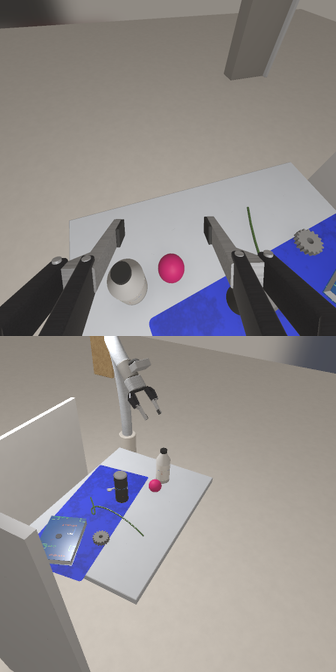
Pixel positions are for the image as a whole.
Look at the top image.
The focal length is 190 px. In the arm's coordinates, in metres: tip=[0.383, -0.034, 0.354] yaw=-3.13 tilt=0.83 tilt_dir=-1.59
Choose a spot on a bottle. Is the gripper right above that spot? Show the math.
Bottle: pixel (126, 284)
Where the gripper would land if it went straight down: (163, 287)
Gap right in the image: about -0.056 m
Gap up in the image: about -0.013 m
Image right, in the arm's axes = (cos(yaw), sin(yaw)) = (cos(-3.13), sin(-3.13)) = (-1.000, -0.012)
Image up, in the arm's axes = (-sin(yaw), cos(yaw)) = (0.012, -1.000)
Move = gap right * image right + gap up * image up = -0.056 * (-1.000, -0.012) + (-0.013) * (0.012, -1.000) = (0.056, 0.014) m
Goal = tip + move = (0.383, -0.034) + (0.056, 0.014) = (0.439, -0.020) m
Distance to move = sqrt(0.056^2 + 0.014^2) = 0.058 m
Lined up (within 0.02 m)? 0.058 >= 0.02, so no
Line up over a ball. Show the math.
Ball: pixel (171, 268)
Where the gripper would land if it went straight down: (163, 287)
Gap right in the image: about 0.016 m
Gap up in the image: about 0.025 m
Image right, in the arm's axes = (cos(yaw), sin(yaw)) = (cos(-3.13), sin(-3.13)) = (-1.000, -0.012)
Image up, in the arm's axes = (-sin(yaw), cos(yaw)) = (0.012, -1.000)
Move = gap right * image right + gap up * image up = 0.016 * (-1.000, -0.012) + 0.025 * (0.012, -1.000) = (-0.016, -0.025) m
Goal = tip + move = (0.383, -0.034) + (-0.016, -0.025) = (0.367, -0.059) m
Distance to move = sqrt((-0.016)^2 + (-0.025)^2) = 0.030 m
Lined up to begin with (within 0.02 m)? 0.030 >= 0.02, so no
